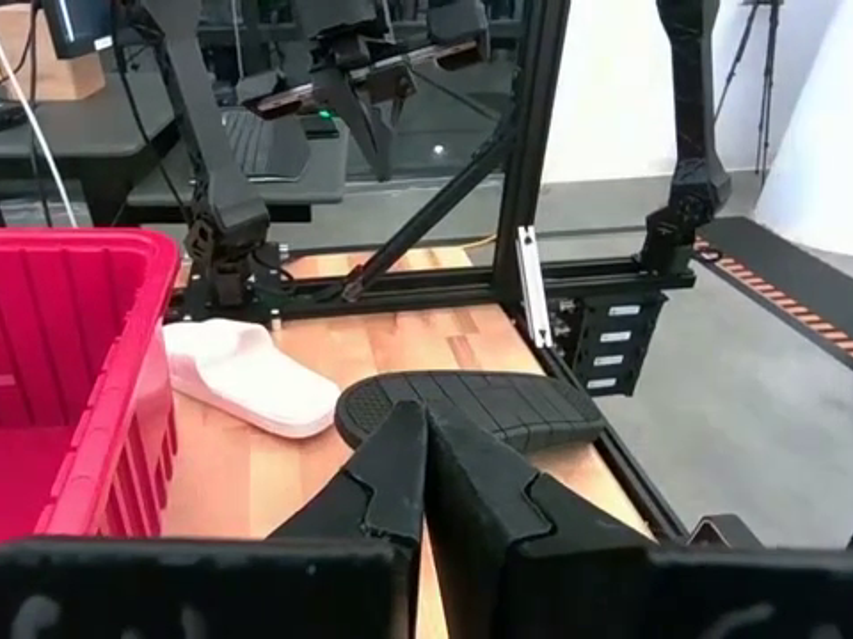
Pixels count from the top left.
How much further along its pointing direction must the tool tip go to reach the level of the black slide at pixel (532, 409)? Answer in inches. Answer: 14.8 in.
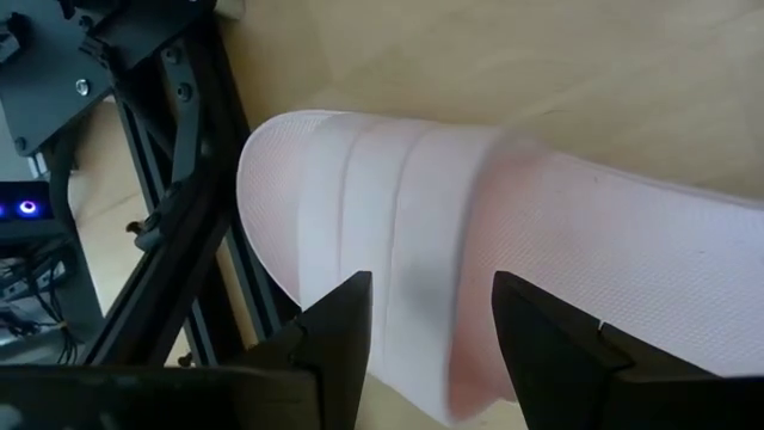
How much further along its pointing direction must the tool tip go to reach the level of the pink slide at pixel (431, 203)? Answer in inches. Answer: 0.5 in.
